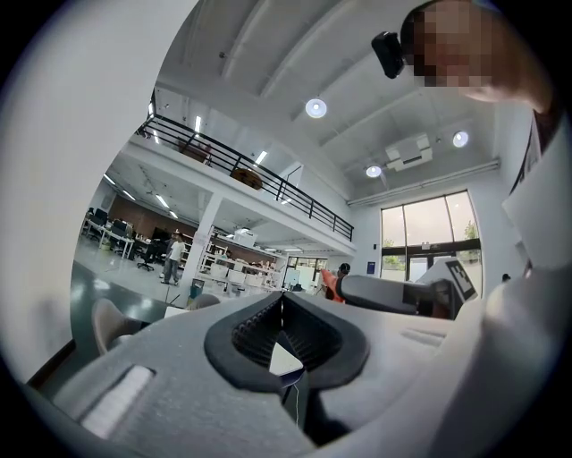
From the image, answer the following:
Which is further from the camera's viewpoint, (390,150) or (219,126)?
(219,126)

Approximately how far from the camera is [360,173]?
17.706 feet

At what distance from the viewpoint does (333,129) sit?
400.5 centimetres

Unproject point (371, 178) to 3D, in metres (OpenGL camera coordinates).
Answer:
(4.027, 2.237, -5.404)

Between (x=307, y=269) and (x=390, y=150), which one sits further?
(x=307, y=269)

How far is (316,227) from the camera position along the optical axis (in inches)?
160.47

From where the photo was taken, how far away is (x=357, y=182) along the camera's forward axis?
588.5 cm

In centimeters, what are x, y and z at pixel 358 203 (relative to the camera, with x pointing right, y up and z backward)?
(334.8, 104.8, -554.8)

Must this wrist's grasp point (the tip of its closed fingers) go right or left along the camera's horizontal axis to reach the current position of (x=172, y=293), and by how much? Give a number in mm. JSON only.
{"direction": "left", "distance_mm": 2117}

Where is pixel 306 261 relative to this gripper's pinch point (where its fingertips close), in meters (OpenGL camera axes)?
(1.234, -1.909, -7.294)

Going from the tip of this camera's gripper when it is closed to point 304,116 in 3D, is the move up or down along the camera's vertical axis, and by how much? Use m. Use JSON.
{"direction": "up", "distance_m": 3.904}

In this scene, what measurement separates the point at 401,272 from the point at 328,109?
612.4 cm

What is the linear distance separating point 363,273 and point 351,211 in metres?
2.92

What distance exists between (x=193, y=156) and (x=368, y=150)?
578.4 centimetres

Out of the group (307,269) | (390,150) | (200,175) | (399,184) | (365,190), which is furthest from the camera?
(307,269)

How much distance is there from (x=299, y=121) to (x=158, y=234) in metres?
8.48

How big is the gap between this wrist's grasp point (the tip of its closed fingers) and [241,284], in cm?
298.8

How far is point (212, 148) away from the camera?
9.396 ft

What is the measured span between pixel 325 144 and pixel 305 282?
656.3 cm

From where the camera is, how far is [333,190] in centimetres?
547.7

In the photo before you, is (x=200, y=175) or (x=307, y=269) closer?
(x=200, y=175)

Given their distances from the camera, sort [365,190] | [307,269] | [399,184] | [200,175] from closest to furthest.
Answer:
[200,175] → [399,184] → [365,190] → [307,269]

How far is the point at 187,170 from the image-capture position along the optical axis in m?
2.31

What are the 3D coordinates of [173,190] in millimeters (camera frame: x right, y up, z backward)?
(-3525, 1150, -3545)

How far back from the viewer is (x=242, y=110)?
3307mm

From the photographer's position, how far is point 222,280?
8.138ft

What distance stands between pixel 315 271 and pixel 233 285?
486.2 centimetres
